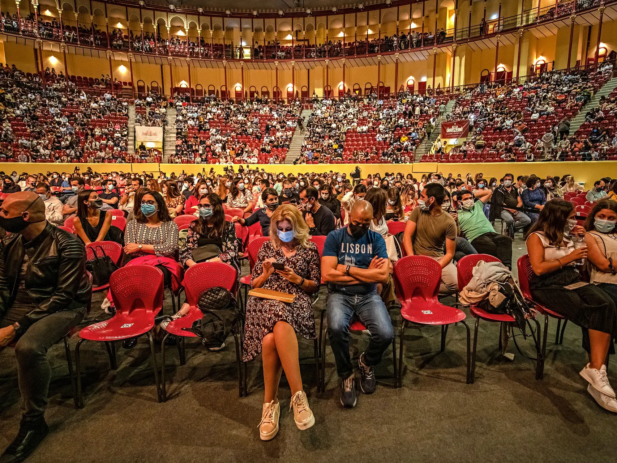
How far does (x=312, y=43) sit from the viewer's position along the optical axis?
3363cm

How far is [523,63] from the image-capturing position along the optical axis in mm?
25012

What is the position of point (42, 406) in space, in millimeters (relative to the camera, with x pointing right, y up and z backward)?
(-1842, -1211, -2644)

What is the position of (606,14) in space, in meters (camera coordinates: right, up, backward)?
(16.89, 12.27, -20.67)

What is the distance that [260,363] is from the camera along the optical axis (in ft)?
12.1

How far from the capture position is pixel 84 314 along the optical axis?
314cm

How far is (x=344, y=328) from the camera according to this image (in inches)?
116

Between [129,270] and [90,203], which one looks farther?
[90,203]

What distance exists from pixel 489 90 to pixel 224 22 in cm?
2233

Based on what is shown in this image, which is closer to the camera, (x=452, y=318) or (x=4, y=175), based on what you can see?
(x=452, y=318)

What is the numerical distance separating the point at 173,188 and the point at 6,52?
30.3 meters

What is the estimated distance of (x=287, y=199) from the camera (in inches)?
300

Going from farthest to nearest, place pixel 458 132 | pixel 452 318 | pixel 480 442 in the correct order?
pixel 458 132 → pixel 452 318 → pixel 480 442

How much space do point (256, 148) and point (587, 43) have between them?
2149 centimetres

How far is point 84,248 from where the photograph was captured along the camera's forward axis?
301cm

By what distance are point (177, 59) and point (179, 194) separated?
90.9 feet

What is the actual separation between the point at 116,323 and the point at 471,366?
10.2ft

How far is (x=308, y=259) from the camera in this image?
10.3 ft

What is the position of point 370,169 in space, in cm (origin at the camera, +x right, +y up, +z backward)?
(357, 352, -2122)

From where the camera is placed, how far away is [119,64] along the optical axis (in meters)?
31.5

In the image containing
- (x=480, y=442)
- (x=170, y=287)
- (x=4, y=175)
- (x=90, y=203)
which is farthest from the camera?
(x=4, y=175)

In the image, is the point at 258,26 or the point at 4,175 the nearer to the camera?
the point at 4,175

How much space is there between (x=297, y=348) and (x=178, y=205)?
521 cm
